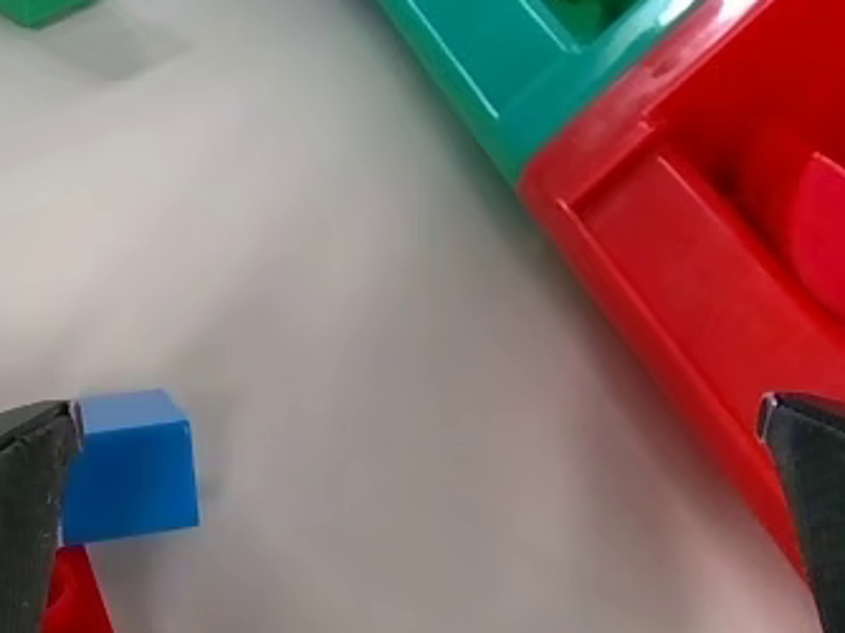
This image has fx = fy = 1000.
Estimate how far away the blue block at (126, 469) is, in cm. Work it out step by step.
Physical size ≈ 2.2 cm
Endpoints: (120, 392), (132, 539)
Size in pixels = √((132 - 120)² + (539 - 392)²) = 147 px
Distance from the camera = focal length × physical size / size in pixels = 1000 × 2.2 / 147 = 15.0 cm
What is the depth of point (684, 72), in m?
0.181
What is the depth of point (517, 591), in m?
0.167
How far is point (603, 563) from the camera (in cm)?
17.3
